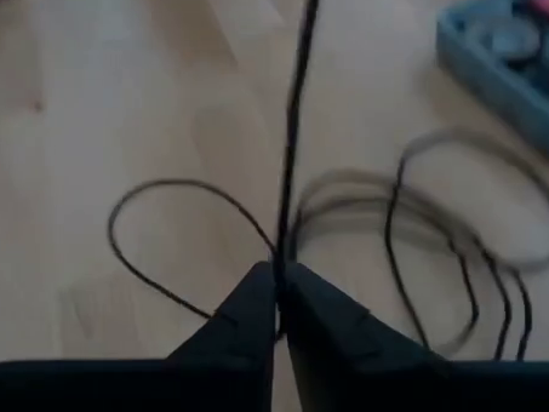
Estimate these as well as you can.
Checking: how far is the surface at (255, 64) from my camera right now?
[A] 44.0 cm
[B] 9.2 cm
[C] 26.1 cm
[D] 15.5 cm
[C]

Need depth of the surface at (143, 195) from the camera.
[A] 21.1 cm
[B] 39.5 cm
[A]

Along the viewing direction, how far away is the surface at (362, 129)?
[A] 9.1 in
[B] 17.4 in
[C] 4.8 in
[A]

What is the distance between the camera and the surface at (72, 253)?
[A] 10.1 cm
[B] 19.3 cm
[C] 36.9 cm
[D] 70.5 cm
[B]

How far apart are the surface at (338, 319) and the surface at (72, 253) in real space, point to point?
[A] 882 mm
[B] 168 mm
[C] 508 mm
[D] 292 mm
[B]

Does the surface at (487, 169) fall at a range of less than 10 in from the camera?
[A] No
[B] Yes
[B]

